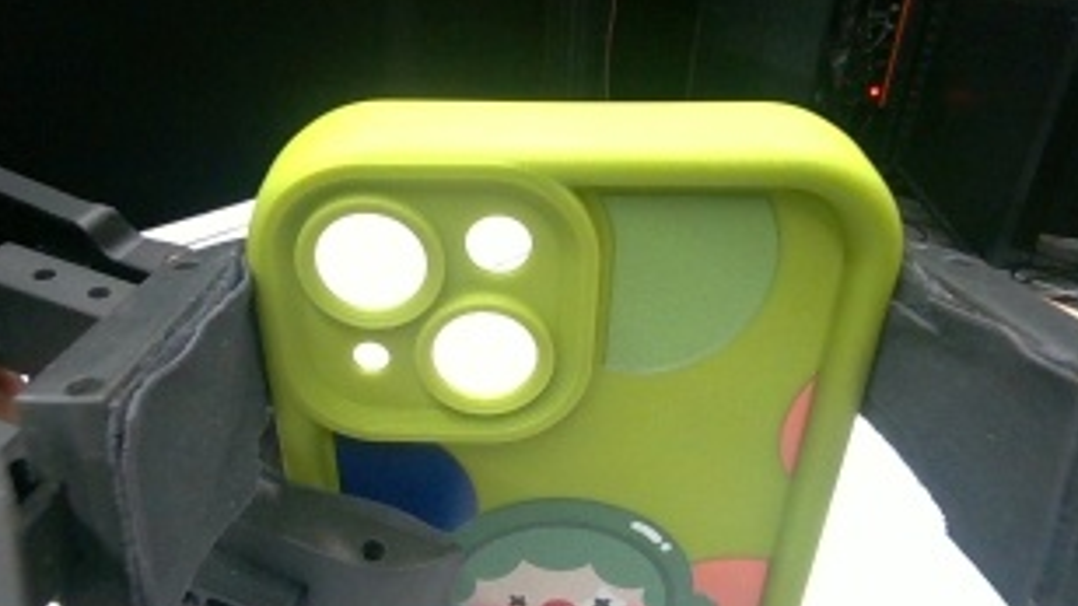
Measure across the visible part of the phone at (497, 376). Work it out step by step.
Actual span ≈ 6.9 cm
Edges: (271, 376), (862, 376)
Apparent span = 862 - 271 = 591 px
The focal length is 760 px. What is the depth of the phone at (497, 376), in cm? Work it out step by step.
Depth = focal length * actual span / apparent span = 760 * 6.9 / 591 = 8.9 cm
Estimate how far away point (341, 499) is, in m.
0.099
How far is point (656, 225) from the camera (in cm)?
8.2
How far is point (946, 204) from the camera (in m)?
1.704
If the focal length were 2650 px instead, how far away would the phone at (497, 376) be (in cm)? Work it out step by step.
Depth = focal length * actual span / apparent span = 2650 * 6.9 / 591 = 30.9 cm
